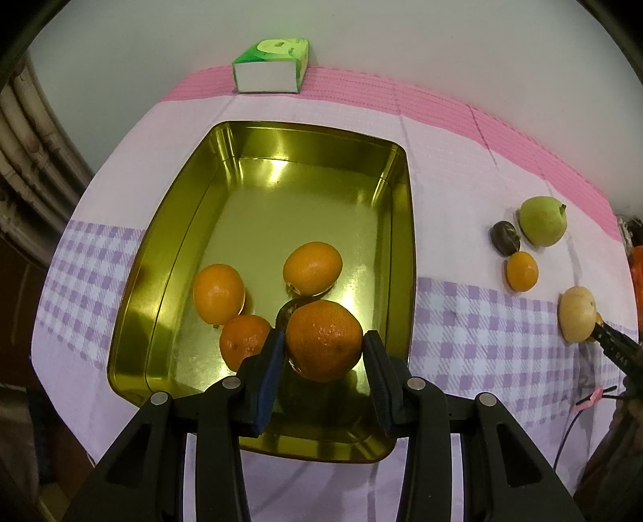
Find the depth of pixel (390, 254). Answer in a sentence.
From the viewpoint of this photo, pixel (390, 254) is 7.8 inches away.
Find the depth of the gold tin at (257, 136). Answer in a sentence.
From the viewpoint of this photo, the gold tin at (257, 136) is 7.8 inches away.
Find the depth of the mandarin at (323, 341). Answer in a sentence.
From the viewpoint of this photo, the mandarin at (323, 341) is 4.2 inches away.
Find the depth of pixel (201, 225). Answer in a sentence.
From the viewpoint of this photo, pixel (201, 225) is 7.6 inches away.
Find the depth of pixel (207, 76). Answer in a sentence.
From the viewpoint of this photo, pixel (207, 76) is 12.5 inches away.
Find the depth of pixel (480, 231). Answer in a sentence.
From the viewpoint of this photo, pixel (480, 231) is 8.6 inches away.
